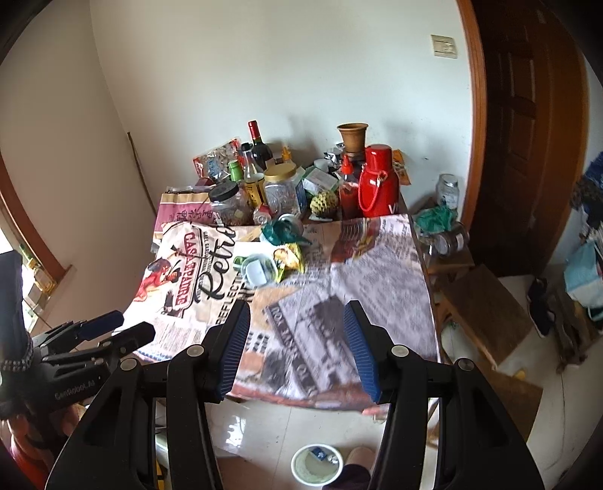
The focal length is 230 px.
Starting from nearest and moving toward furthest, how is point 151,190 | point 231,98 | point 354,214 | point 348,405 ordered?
point 348,405 < point 354,214 < point 231,98 < point 151,190

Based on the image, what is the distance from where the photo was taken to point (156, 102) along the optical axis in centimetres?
73.2

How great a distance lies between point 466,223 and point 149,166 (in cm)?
155.1

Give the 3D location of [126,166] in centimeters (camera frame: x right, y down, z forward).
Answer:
(-84.7, -41.9, 88.4)

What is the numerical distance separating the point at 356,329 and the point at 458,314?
2.337 ft

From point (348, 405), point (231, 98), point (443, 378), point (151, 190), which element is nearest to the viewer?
point (443, 378)

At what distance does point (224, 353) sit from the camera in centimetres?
8.0

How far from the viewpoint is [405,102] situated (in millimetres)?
613

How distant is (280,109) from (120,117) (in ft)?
2.765

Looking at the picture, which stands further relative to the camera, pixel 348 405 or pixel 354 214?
pixel 354 214

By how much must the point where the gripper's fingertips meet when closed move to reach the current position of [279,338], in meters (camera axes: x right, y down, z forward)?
(-0.028, 0.123, 0.265)

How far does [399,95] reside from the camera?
600mm

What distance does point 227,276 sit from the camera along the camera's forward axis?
0.548 meters

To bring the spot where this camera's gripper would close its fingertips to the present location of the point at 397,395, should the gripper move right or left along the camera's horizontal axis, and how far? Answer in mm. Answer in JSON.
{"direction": "right", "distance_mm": 31}

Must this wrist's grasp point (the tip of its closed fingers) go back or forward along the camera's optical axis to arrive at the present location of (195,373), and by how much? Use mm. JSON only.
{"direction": "back", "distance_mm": 62}

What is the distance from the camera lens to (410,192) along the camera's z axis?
838 mm

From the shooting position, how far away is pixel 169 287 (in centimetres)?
56.5

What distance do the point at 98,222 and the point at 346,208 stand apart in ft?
3.365

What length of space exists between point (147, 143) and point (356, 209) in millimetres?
1004

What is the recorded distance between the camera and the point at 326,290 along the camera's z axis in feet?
1.488

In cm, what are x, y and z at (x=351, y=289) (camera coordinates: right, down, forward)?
(11.0, 7.9, 44.2)

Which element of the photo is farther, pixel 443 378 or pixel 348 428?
pixel 348 428

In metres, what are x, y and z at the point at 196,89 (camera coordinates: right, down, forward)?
(-0.385, -0.628, 0.696)

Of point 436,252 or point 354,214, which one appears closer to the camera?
point 354,214

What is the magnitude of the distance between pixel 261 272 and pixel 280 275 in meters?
0.042

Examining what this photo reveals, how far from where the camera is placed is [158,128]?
82.1 centimetres

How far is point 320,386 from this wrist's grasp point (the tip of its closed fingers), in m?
0.254
